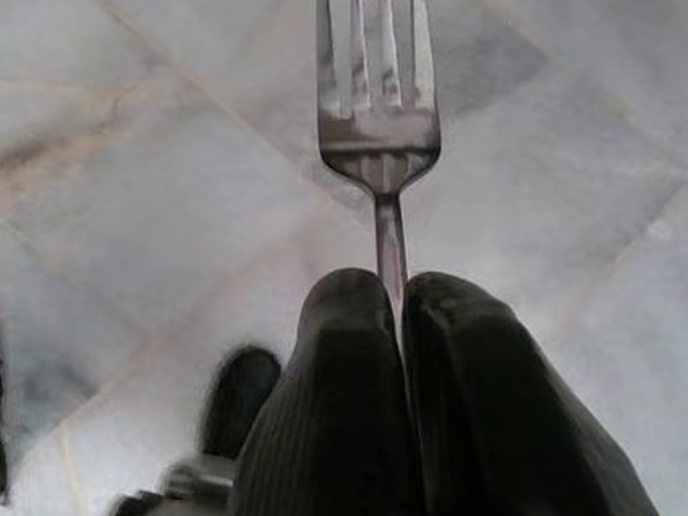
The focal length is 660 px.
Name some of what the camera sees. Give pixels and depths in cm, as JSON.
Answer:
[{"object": "silver fork", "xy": [379, 133], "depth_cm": 12.1}]

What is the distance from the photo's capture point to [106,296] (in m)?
0.644

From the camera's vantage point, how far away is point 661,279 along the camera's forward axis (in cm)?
65.6

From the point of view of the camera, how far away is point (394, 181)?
0.120 metres

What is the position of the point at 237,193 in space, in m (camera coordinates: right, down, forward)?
(-0.111, -0.066, 0.652)

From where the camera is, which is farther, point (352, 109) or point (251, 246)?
point (251, 246)

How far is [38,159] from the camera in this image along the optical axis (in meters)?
0.652

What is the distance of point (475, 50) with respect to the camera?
66.4cm

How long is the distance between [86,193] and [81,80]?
0.397ft

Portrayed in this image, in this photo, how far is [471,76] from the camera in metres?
0.662

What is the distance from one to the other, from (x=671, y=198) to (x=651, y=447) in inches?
9.67

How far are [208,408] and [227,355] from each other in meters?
0.056

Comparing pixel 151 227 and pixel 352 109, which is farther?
pixel 151 227

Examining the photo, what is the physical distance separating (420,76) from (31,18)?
0.677 meters

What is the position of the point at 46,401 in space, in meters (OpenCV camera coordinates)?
(-0.306, 0.148, 0.638)

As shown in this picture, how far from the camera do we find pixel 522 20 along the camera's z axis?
2.186ft

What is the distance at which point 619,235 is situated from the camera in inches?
25.86

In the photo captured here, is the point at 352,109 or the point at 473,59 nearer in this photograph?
the point at 352,109
